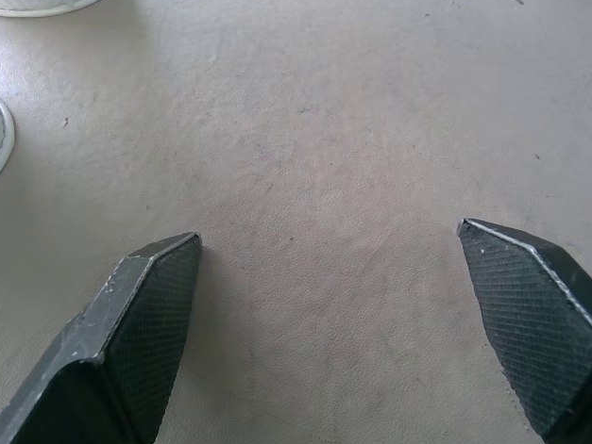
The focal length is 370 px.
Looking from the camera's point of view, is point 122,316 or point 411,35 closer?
point 122,316

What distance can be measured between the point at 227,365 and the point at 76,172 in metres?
0.07

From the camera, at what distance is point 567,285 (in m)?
0.06

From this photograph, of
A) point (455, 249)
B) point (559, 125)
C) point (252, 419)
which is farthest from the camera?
point (559, 125)

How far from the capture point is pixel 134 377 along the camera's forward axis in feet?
0.21

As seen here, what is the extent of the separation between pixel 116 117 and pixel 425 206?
10.5 cm

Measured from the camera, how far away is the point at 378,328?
96 millimetres

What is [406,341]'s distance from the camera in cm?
9.5

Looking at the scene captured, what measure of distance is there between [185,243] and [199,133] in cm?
5.1

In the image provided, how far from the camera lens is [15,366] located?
0.278 ft

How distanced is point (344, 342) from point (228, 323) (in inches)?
1.17

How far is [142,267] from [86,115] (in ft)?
0.26

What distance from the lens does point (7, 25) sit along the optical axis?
143 millimetres

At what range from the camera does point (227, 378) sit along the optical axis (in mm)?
89

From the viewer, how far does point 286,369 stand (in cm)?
9.0

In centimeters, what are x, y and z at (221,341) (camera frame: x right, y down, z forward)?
(-1.9, 3.0, 9.3)

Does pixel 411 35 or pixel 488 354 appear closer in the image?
pixel 488 354

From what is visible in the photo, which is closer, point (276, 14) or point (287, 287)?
point (287, 287)

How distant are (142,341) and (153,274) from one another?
13 millimetres

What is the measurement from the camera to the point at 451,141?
0.422 feet

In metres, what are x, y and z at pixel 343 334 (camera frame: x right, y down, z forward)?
(0.012, 0.029, 0.095)

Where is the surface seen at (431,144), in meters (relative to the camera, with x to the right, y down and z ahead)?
(0.046, -0.027, 0.128)

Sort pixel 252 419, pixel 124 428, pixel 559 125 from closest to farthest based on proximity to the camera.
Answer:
pixel 124 428 < pixel 252 419 < pixel 559 125
